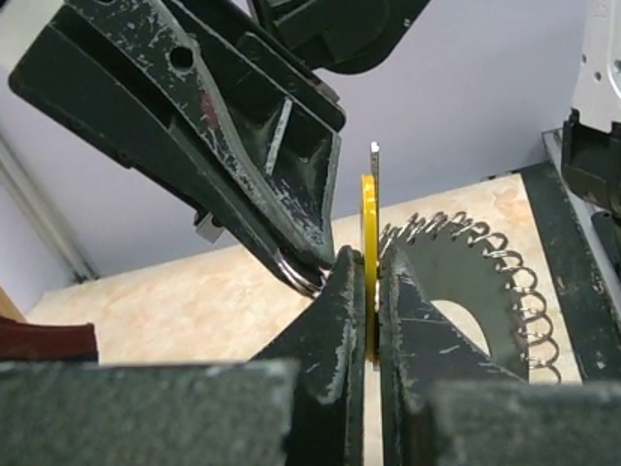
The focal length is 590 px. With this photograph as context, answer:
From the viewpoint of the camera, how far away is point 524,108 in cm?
71.8

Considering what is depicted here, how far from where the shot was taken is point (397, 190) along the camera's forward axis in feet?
2.66

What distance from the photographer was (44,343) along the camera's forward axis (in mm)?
359

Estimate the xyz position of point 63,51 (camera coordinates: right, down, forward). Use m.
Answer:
(-0.077, -0.057, 0.189)

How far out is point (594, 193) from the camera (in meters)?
0.41

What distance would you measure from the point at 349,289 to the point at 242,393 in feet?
0.27

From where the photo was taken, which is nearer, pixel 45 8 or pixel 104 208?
pixel 45 8

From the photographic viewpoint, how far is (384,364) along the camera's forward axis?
8.3 cm

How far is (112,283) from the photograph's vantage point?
86.6 centimetres

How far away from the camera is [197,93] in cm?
18.0

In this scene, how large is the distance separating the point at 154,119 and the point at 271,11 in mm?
116

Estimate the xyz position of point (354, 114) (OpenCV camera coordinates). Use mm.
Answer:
(58, -155, 764)

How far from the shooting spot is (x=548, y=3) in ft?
2.12

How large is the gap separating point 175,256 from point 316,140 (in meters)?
0.76

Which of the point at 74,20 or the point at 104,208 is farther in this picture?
the point at 104,208

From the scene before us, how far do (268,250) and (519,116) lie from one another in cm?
64.6

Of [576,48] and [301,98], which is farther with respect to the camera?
[576,48]

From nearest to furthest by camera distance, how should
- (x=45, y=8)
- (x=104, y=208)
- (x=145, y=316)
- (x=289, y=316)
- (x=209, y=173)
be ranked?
(x=209, y=173) < (x=45, y=8) < (x=289, y=316) < (x=145, y=316) < (x=104, y=208)

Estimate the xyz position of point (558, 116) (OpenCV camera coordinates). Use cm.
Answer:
(31.7, -14.9, 71.6)

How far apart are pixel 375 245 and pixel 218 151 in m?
0.07

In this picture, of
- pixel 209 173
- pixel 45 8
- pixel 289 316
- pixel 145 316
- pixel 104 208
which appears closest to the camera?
pixel 209 173

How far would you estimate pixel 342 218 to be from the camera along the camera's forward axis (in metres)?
0.77

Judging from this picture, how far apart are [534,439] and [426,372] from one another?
4.6 cm
